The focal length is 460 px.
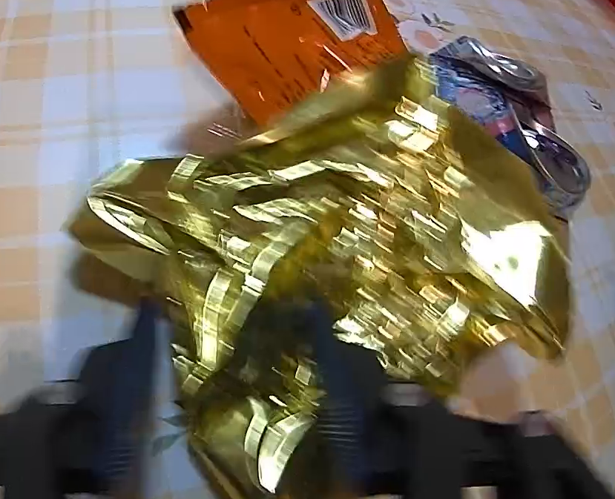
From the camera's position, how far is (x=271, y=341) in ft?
0.382

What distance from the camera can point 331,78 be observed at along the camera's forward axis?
17.3cm

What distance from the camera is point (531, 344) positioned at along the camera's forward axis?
0.128 meters

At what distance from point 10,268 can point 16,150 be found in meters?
0.047

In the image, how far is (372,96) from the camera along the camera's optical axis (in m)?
0.143

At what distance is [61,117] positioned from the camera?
0.148 meters

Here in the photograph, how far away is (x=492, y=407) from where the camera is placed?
14.9cm

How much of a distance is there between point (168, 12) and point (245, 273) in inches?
5.87

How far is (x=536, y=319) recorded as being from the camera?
125 millimetres

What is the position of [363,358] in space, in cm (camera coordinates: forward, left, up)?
(9.7, -1.2, -2.4)

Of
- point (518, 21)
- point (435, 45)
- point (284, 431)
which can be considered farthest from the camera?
point (518, 21)

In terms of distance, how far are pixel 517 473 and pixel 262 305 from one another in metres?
0.075

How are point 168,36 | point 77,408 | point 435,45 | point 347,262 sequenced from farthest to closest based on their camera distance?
point 435,45, point 168,36, point 347,262, point 77,408

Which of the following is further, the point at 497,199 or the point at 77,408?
the point at 497,199

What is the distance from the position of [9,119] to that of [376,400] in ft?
0.517

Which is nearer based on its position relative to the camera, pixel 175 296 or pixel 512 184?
pixel 175 296

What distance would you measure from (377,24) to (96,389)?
19.8 centimetres

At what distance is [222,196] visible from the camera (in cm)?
12.7

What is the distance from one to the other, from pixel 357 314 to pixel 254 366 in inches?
1.28

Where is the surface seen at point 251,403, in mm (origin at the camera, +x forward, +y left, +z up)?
(112, 13, -40)

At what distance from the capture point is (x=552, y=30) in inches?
13.01

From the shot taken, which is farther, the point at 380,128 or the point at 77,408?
the point at 380,128

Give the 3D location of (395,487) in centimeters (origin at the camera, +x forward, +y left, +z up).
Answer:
(7.1, -1.7, -4.2)
